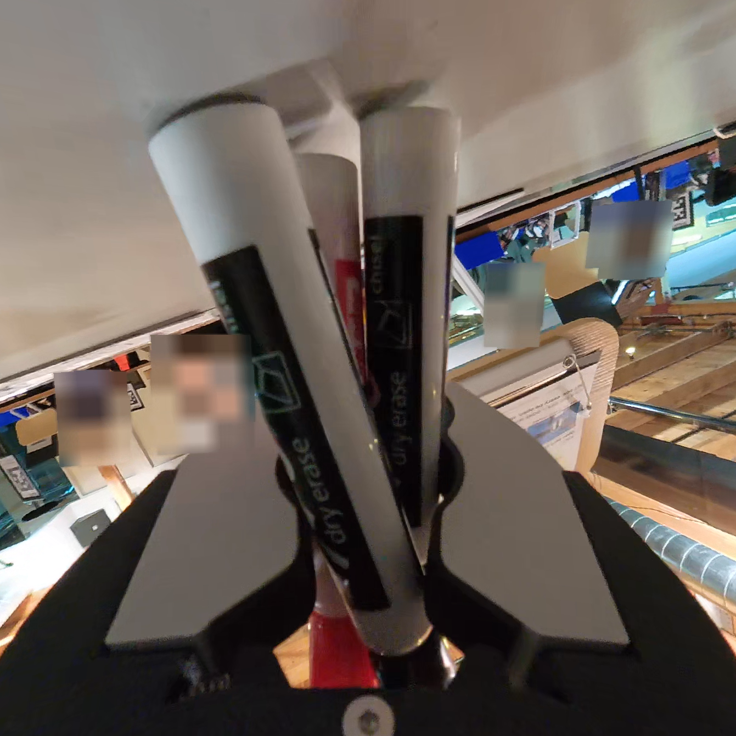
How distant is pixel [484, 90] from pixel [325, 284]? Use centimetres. 6.1 cm
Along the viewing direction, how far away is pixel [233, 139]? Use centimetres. 5.8 cm
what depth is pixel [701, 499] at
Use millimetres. 2807 mm
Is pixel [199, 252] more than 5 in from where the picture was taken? nope
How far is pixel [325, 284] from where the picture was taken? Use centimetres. 6.6 cm
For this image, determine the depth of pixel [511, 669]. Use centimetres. 6.0 cm
